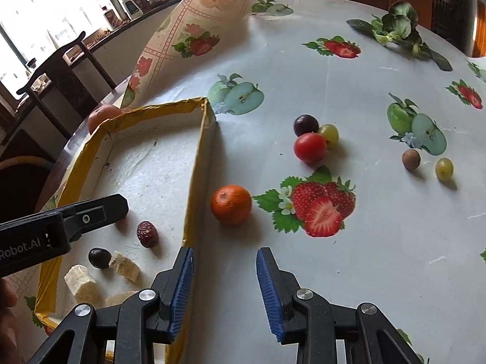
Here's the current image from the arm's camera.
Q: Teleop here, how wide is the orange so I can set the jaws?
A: 35 mm.
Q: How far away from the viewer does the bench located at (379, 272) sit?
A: 138 mm.
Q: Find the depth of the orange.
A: 181 mm.
